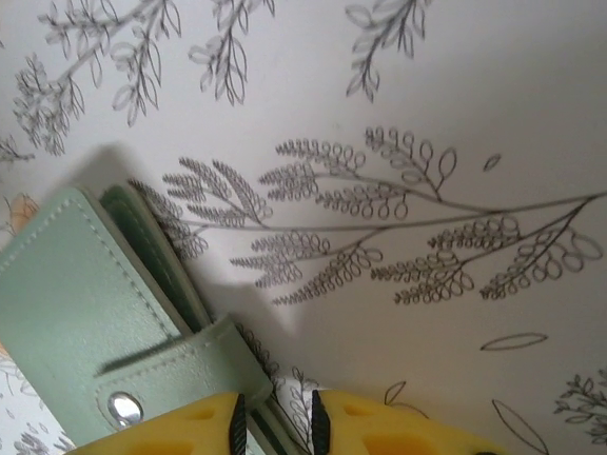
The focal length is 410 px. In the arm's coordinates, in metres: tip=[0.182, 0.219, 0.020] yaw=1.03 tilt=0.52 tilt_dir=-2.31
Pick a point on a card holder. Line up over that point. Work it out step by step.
Card holder: at (89, 299)
Where the gripper would land: (298, 384)
Gap right in the picture ≈ -0.047 m
Gap up in the picture ≈ 0.021 m
Picture right, in the arm's axes = (cos(yaw), sin(yaw)) = (cos(1.03), sin(1.03)) = (0.515, 0.857)
Picture up, in the arm's axes = (-sin(yaw), cos(yaw)) = (-0.857, 0.515)
Move = gap right × picture right + gap up × picture up = -0.047 × (0.515, 0.857) + 0.021 × (-0.857, 0.515) = (-0.042, -0.029) m
Goal = tip + move = (0.182, 0.219) + (-0.042, -0.029) = (0.140, 0.190) m
Length of the move = √((-0.042)² + (-0.029)²) = 0.051 m
Lined up before moving (within 0.02 m)? 0.051 ≥ 0.02, so no
